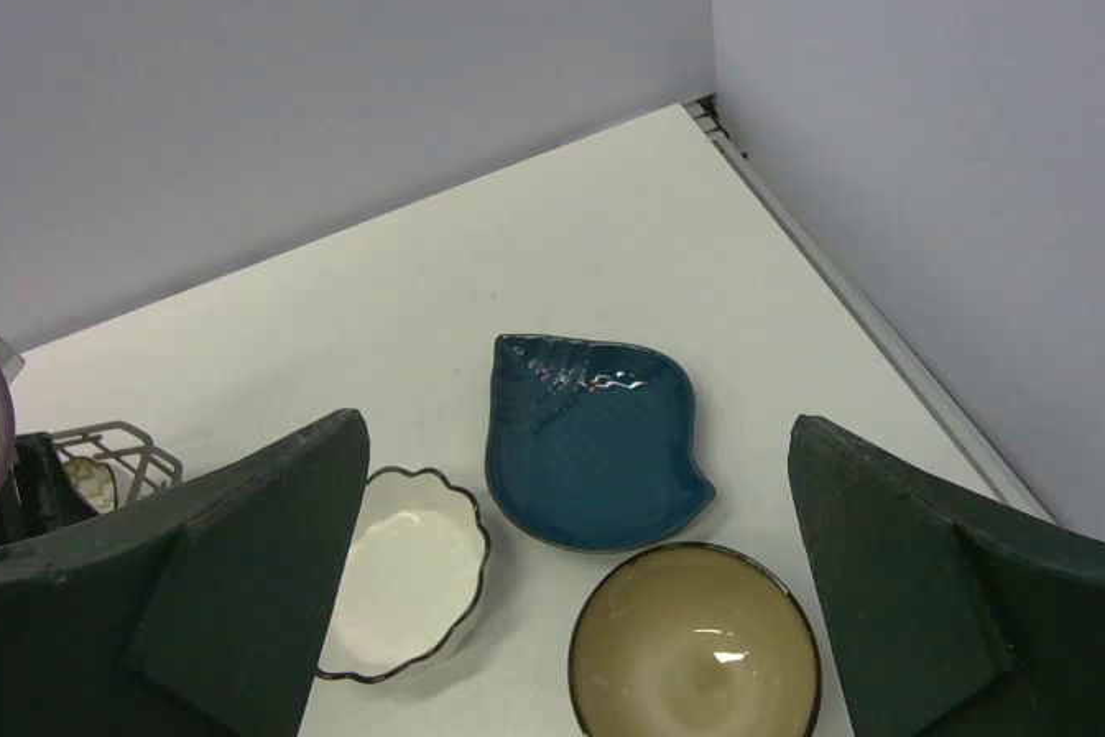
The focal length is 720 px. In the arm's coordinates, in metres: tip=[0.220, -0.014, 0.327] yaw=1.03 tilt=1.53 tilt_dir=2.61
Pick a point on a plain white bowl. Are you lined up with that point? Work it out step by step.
Plain white bowl: at (418, 551)
Where the gripper would land, going straight down: (689, 719)
Error right in the image ~ -0.179 m
Error up in the image ~ 0.110 m
Image right, in the arm's axes = (cos(yaw), sin(yaw)) = (cos(1.03), sin(1.03)) = (0.515, 0.857)
Image up, in the arm's axes = (-sin(yaw), cos(yaw)) = (-0.857, 0.515)
Move = error right * image right + error up * image up = -0.179 * (0.515, 0.857) + 0.110 * (-0.857, 0.515) = (-0.186, -0.097) m
Goal = tip + move = (0.220, -0.014) + (-0.186, -0.097) = (0.034, -0.111) m
Distance to move = sqrt((-0.186)**2 + (-0.097)**2) = 0.210 m
Lined up (within 0.02 m)? 0.210 >= 0.02, so no
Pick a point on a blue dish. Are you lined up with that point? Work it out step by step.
Blue dish: at (597, 482)
Where the gripper would land, going straight down: (689, 719)
Error right in the image ~ -0.050 m
Error up in the image ~ 0.148 m
Image right, in the arm's axes = (cos(yaw), sin(yaw)) = (cos(1.03), sin(1.03)) = (0.515, 0.857)
Image up, in the arm's axes = (-sin(yaw), cos(yaw)) = (-0.857, 0.515)
Move = error right * image right + error up * image up = -0.050 * (0.515, 0.857) + 0.148 * (-0.857, 0.515) = (-0.153, 0.033) m
Goal = tip + move = (0.220, -0.014) + (-0.153, 0.033) = (0.067, 0.019) m
Distance to move = sqrt((-0.153)**2 + 0.033**2) = 0.157 m
Lined up (within 0.02 m)? 0.157 >= 0.02, so no
